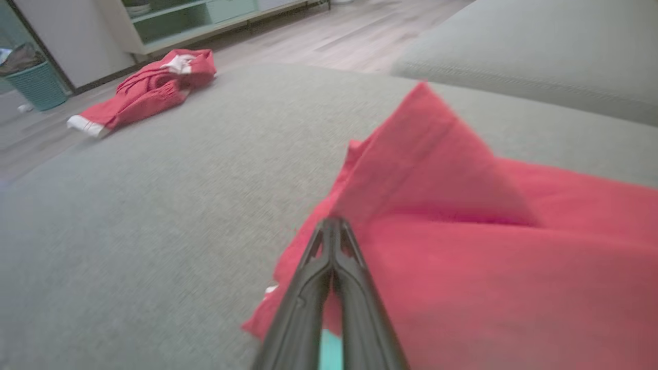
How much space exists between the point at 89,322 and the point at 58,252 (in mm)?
87

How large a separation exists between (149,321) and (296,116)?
0.22m

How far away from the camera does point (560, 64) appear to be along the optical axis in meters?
0.38

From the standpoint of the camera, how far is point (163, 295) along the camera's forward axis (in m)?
0.15

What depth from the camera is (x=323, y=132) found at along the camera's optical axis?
238 millimetres

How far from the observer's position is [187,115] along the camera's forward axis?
314 millimetres

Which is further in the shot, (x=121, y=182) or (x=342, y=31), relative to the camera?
(x=342, y=31)

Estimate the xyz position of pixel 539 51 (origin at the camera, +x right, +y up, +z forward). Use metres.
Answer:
(0.345, 0.253, 0.400)

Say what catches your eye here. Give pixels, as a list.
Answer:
- red cloth (488, 247)

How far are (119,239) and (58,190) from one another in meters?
0.14

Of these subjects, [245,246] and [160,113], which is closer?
[245,246]

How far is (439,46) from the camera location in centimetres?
47.5

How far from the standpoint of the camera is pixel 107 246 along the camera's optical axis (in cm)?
18.5

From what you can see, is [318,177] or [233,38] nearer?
[318,177]

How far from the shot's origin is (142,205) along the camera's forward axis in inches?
8.11

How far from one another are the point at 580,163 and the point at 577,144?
0.095 feet

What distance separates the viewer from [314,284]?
0.07 m

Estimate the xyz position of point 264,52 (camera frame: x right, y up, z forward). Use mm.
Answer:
(-461, 1083, 1778)
